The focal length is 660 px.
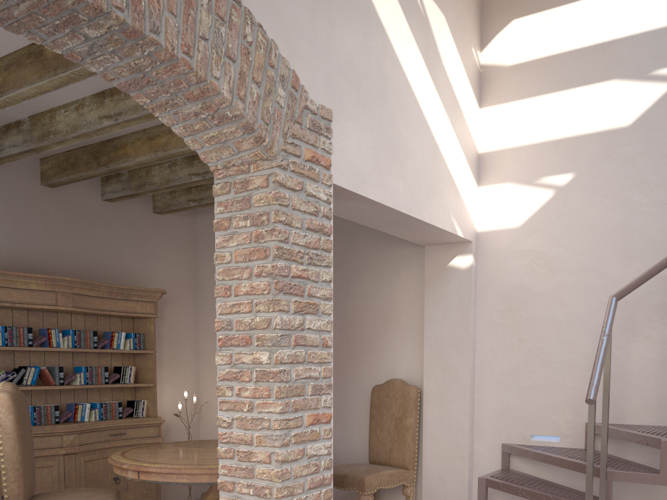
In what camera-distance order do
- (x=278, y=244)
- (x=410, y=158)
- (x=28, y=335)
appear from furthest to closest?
(x=28, y=335), (x=410, y=158), (x=278, y=244)

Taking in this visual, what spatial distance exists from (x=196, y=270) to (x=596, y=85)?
3.84 m

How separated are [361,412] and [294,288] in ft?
8.36

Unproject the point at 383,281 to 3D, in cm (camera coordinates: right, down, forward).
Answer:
(40, 25, 541)

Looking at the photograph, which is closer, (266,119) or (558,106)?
(266,119)

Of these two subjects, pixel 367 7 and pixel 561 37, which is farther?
pixel 561 37

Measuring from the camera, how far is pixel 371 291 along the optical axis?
546cm

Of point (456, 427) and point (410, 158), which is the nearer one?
point (410, 158)

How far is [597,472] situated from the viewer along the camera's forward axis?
11.3 ft

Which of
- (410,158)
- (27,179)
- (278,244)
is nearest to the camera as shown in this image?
(278,244)

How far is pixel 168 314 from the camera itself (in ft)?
20.5

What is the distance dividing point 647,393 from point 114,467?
3509 mm

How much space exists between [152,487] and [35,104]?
9.90 feet

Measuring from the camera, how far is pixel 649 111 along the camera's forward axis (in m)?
4.48

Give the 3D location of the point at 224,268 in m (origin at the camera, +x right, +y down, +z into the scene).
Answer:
(-0.52, 0.09, 3.21)

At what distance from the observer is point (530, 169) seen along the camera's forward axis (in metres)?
4.87

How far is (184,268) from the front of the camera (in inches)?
256

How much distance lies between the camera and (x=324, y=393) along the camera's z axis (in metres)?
3.22

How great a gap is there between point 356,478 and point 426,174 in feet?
6.95

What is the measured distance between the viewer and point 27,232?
524 centimetres

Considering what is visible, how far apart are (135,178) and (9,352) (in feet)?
5.52

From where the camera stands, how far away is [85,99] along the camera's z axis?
14.0 feet

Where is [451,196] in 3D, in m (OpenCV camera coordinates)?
(0.80, -0.35, 4.66)
